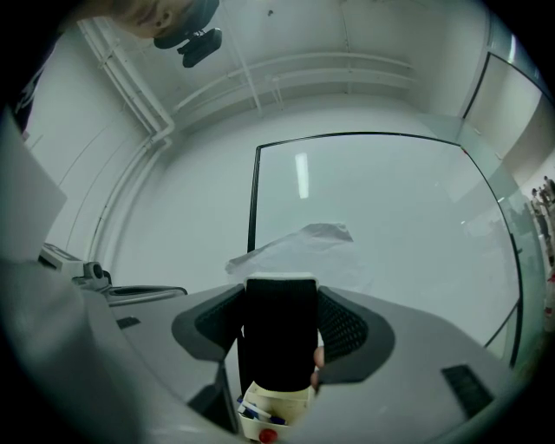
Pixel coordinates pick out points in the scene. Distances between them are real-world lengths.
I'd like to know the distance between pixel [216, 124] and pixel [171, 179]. about 1.28 m
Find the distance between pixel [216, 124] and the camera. about 1.80 m
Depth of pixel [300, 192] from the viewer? about 0.37 m
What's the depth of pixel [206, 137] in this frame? about 1.61 m
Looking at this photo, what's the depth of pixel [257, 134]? about 1.24 m
